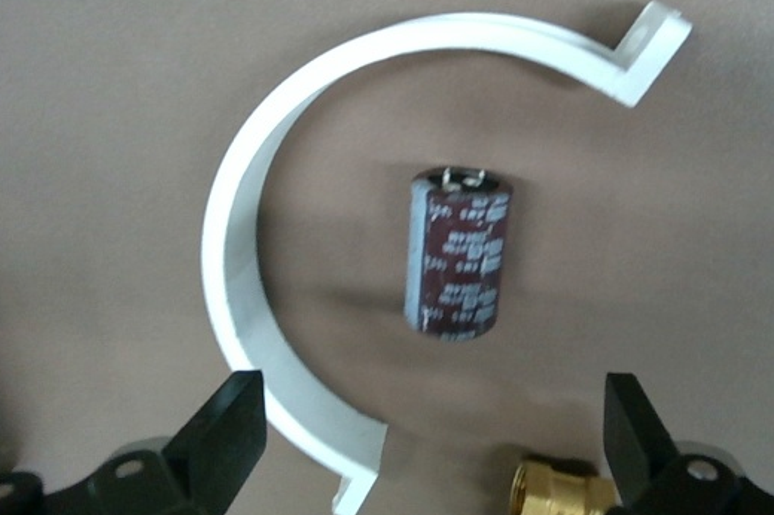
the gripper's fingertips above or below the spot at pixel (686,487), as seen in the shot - above
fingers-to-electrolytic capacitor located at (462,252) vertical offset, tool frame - up 0.044 m
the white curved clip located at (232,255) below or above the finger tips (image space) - above
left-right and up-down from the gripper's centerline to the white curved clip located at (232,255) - left 0.064 m; up 0.039 m
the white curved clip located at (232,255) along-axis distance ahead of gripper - 0.018 m
